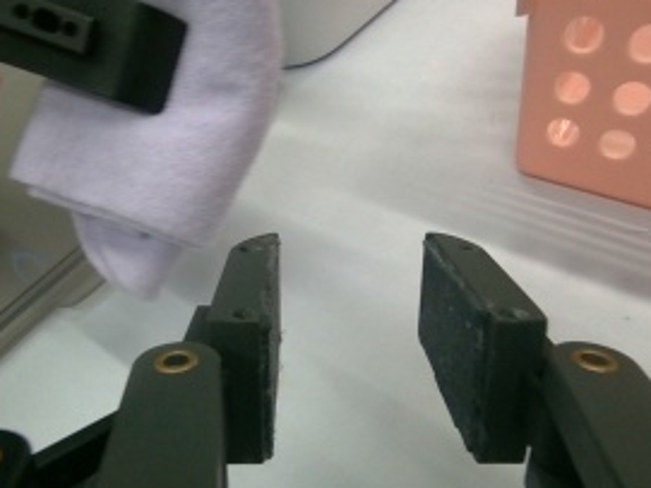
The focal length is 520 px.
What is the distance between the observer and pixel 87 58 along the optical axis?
4.49 inches

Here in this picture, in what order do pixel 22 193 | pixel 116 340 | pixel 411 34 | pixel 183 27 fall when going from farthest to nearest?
1. pixel 411 34
2. pixel 22 193
3. pixel 116 340
4. pixel 183 27

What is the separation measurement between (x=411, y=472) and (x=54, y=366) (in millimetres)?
109

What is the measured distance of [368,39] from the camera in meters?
0.256

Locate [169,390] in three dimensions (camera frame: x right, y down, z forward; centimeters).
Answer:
(-1.9, 1.8, 6.4)

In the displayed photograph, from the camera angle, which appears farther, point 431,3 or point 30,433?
point 431,3

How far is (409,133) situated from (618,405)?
15.3 cm

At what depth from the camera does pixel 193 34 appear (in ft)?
0.396

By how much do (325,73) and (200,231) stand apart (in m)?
0.140

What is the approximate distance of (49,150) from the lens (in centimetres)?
12.4

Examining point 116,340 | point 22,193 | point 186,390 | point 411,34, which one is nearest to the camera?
point 186,390

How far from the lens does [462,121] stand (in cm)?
20.3

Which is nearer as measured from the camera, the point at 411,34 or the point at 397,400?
the point at 397,400

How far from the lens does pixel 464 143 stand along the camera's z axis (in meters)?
0.194

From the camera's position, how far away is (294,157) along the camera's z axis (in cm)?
20.4

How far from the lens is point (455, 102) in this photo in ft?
0.695

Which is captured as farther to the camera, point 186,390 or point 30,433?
point 30,433

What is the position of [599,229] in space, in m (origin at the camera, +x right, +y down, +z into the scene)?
(0.082, -0.004, 0.158)

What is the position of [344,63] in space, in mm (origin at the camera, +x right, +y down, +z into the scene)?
(9, -84, 245)

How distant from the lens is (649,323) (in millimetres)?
136

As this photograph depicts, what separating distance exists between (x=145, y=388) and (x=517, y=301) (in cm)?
5.3

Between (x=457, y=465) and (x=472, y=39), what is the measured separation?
0.631ft

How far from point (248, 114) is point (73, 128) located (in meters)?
0.042
